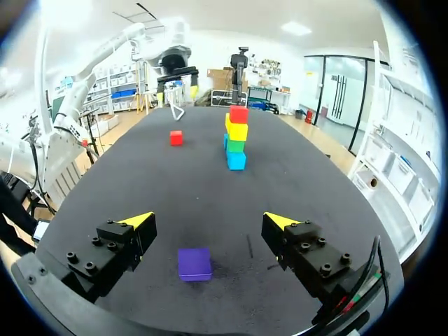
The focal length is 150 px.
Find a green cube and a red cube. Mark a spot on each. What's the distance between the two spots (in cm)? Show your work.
Green cube: at (234, 146), depth ≈ 28.9 cm
Red cube: at (239, 112), depth ≈ 26.3 cm
Offset across the image ≈ 6.3 cm
Depth offset = 28.9 - 26.3 = 2.6 cm
Distance = sqrt(offset across the image^2 + depth offset^2) = sqrt(6.3^2 + 2.6^2) = 6.8 cm
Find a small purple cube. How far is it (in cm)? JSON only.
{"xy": [194, 266], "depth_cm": 11.1}
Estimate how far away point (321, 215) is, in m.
0.196
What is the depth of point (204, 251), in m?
0.125
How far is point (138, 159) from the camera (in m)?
0.312
